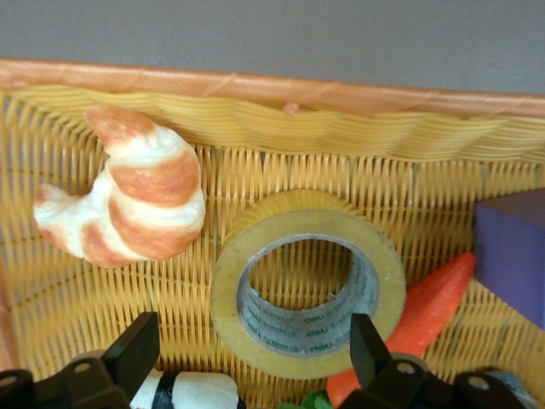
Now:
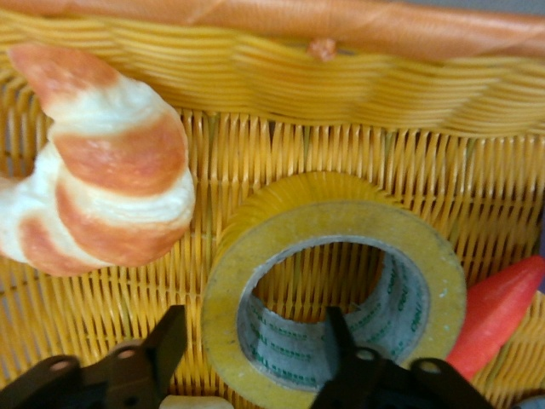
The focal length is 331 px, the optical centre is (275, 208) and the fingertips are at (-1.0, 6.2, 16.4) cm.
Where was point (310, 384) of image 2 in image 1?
[293, 351]
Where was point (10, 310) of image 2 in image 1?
[64, 298]
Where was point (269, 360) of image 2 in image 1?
[261, 332]
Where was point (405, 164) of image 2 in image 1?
[365, 183]
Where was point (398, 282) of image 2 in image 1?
[361, 273]
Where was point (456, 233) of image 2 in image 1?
[410, 236]
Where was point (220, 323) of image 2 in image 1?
[223, 300]
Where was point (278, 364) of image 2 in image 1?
[268, 336]
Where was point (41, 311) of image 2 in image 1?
[85, 299]
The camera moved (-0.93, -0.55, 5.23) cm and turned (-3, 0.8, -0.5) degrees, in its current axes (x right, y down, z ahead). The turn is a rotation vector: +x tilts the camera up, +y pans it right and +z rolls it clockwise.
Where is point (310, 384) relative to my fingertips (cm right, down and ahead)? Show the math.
Match in image 1: (293, 351)
Lens distortion: small
Without the rotation = (293, 351) rotated by (3, -0.8, 0.5) degrees = (287, 331)
Shift in y = 331 - 384 = -53 px
Pixels from centre = 331 - 208 = 123 px
Depth = (focal length * move down - pixels from centre * move ahead) / shift = (331 * (-0.55) - 123 * 5.23) / (-53) = (-182.05 - 643.29) / (-53) = -825.34 / (-53) = 15.6 cm
Right of the camera = (x - centre x) * depth / focal length = (310 - 275) * 15.6 / 331 = 1.6 cm
Down from the camera = (y - centre y) * depth / focal length = (384 - 208) * 15.6 / 331 = 8.3 cm
Offset = (right, down, depth) - fingertips = (1.6, 8.3, 15.6) - (-1.0, 6.2, 16.4) = (2.6, 2.1, -0.8) cm
Between the fingers? no
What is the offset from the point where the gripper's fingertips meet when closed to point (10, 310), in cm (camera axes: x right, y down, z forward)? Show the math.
Match in image 1: (64, 298)
Lens distortion: small
Without the rotation = (64, 298) rotated by (3, -0.8, 0.5) degrees = (59, 279)
Shift in x = 59 - 10 = 49 px
Pixels from centre = 59 - 275 = -216 px
Depth = (focal length * move right - pixels from centre * move ahead) / shift = (331 * (-0.93) - (-216) * 5.23) / 49 = (-307.83 - (-1129.68)) / 49 = 821.85 / 49 = 16.8 cm
Right of the camera: about -13.6 cm
Down from the camera: about 5.3 cm
Offset = (right, down, depth) - fingertips = (-13.6, 5.3, 16.8) - (-1.0, 6.2, 16.4) = (-12.6, -0.9, 0.4) cm
Between the fingers? no
